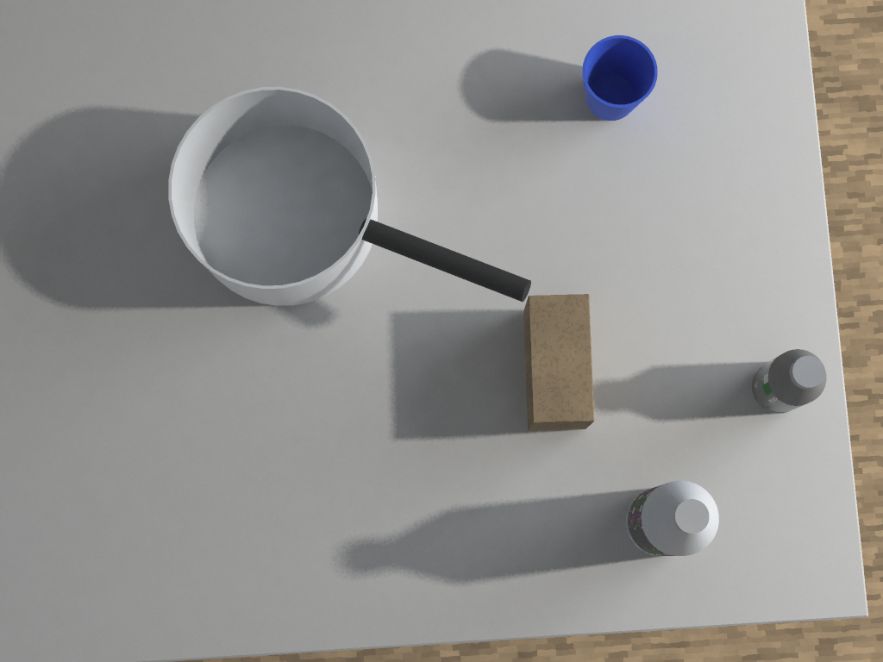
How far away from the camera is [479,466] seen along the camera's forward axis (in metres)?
1.519

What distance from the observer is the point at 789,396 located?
1.430 m

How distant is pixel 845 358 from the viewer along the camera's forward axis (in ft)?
7.824

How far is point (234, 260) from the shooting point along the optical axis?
60.94 inches

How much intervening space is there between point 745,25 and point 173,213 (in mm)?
633

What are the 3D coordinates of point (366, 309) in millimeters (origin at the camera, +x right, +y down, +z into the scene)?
(-78, -22, 1544)

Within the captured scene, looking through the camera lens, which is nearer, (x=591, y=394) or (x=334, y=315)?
(x=591, y=394)

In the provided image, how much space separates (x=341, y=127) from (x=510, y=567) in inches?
18.56

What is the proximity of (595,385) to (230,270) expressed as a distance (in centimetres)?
39.3

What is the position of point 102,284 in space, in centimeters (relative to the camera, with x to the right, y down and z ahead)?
(-35.0, -4.8, 154.9)

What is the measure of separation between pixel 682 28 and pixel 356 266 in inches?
16.91

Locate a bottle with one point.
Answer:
[789, 381]

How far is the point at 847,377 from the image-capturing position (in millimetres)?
2380

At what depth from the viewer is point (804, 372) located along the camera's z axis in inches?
55.14

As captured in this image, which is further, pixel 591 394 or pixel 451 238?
pixel 451 238

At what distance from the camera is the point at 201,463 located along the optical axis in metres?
1.521

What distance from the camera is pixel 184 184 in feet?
4.931

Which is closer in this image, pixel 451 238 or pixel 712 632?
pixel 451 238
